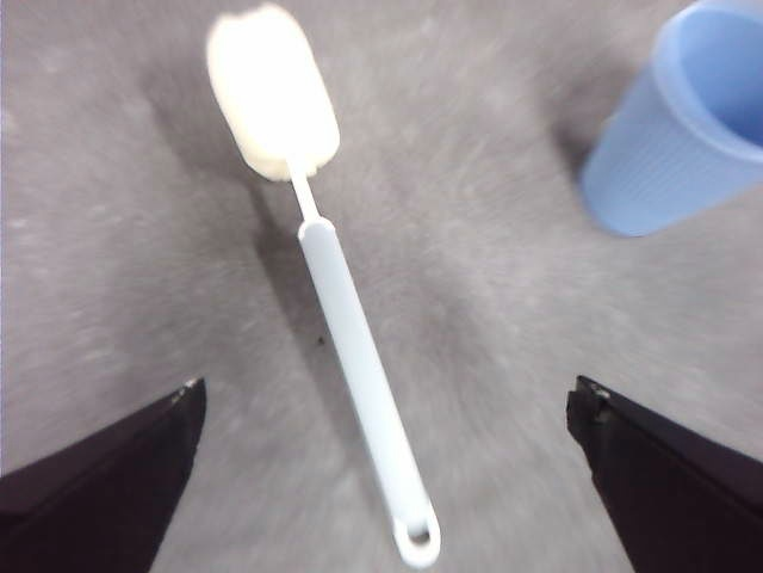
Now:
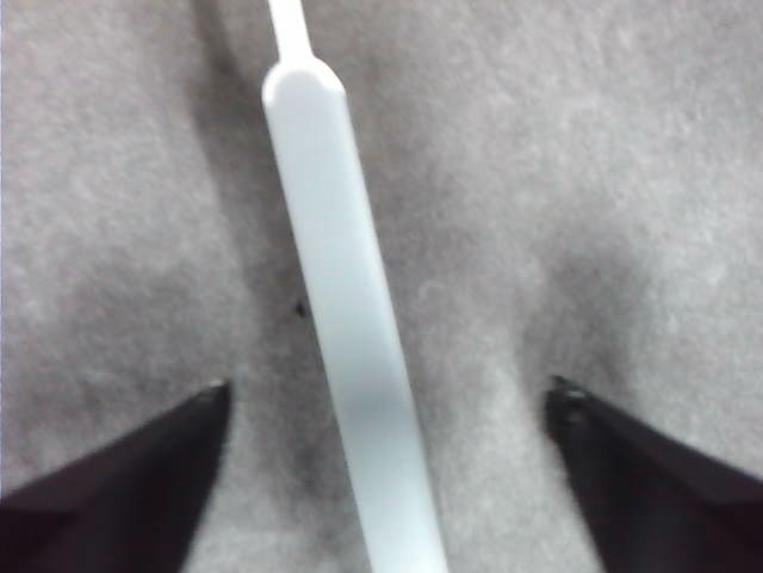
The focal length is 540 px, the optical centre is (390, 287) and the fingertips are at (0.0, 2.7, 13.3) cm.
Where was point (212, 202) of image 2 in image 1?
[270, 291]
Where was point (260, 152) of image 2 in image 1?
[293, 263]
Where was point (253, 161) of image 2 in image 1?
[290, 268]
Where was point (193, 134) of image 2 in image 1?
[257, 257]
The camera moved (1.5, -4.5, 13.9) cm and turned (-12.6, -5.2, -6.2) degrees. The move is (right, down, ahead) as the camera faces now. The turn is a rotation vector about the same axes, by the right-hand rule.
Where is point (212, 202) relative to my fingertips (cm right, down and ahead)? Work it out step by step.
In image 1: (270, 291)
Lens distortion: small
Corrected for the turn = (270, 291) rotated by (12.6, 5.2, 6.2) degrees = (325, 161)
Disparity in x = 325 − 212 = 113 px
Pixels from centre = 325 − 390 = -65 px
Depth = (focal length × move right − pixels from centre × move ahead) ÷ disparity = (540 × 1.5 − (-65) × 13.9) ÷ 113 = (810 − (-903.5)) ÷ 113 = 1713.5 ÷ 113 = 15.2 cm
Right of the camera = (x − centre x) × depth ÷ focal length = (212 − 390) × 15.2 ÷ 540 = -5.0 cm
Down from the camera = (y − centre y) × depth ÷ focal length = (202 − 287) × 15.2 ÷ 540 = -2.4 cm
From the fingertips = (right, down, depth) − fingertips = (-5.0, -2.4, 15.2) − (0.0, 2.7, 13.3) = (-5.0, -5.1, 1.9) cm
Would the fingertips close on that exact spot? no
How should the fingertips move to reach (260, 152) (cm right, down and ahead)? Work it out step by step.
In image 1: (293, 263)
Lens distortion: small
Corrected for the turn = (293, 263) rotated by (12.6, 5.2, 6.2) degrees = (350, 134)
Disparity in x = 350 − 260 = 90 px
Pixels from centre = 350 − 390 = -40 px
Depth = (focal length × move right − pixels from centre × move ahead) ÷ disparity = (540 × 1.5 − (-40) × 13.9) ÷ 90 = (810 − (-556)) ÷ 90 = 1366 ÷ 90 = 15.2 cm
Right of the camera = (x − centre x) × depth ÷ focal length = (260 − 390) × 15.2 ÷ 540 = -3.7 cm
Down from the camera = (y − centre y) × depth ÷ focal length = (152 − 287) × 15.2 ÷ 540 = -3.8 cm
From the fingertips = (right, down, depth) − fingertips = (-3.7, -3.8, 15.2) − (0.0, 2.7, 13.3) = (-3.7, -6.5, 1.9) cm
Would the fingertips close on that exact spot? no
